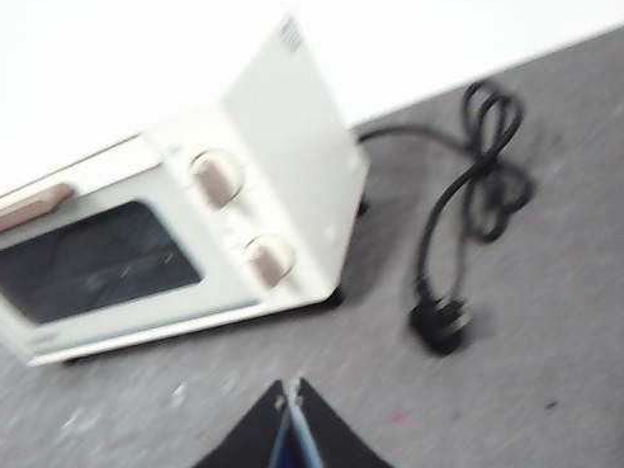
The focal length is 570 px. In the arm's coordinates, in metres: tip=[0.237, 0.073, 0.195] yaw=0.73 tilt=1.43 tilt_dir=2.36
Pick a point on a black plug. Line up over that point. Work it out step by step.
Black plug: pixel (439, 322)
Going straight down, the gripper lands: below the image
Gap right in the image ≈ 0.041 m
Gap up in the image ≈ 0.201 m
Image right, in the arm's axes = (cos(yaw), sin(yaw)) = (cos(0.73), sin(0.73)) = (0.745, 0.667)
Image up, in the arm's axes = (-sin(yaw), cos(yaw)) = (-0.667, 0.745)
Move = gap right × image right + gap up × image up = 0.041 × (0.745, 0.667) + 0.201 × (-0.667, 0.745) = (-0.104, 0.177) m
Target = tip + move = (0.237, 0.073) + (-0.104, 0.177) = (0.133, 0.250) m
Length of the move = √((-0.104)² + 0.177²) = 0.205 m
Lined up before the move (within 0.02 m)? 0.205 ≥ 0.02, so no
